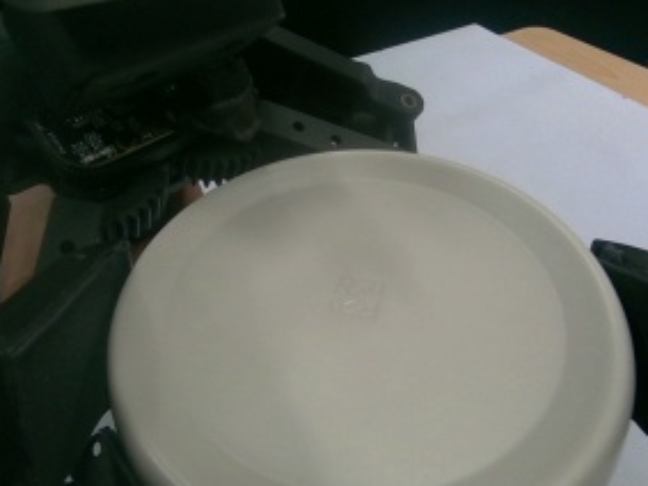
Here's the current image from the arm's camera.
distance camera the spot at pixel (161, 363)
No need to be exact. 3 in
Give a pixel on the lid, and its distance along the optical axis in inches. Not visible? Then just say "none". (353, 303), 3 in
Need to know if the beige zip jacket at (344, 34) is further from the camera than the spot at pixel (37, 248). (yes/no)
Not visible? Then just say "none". none
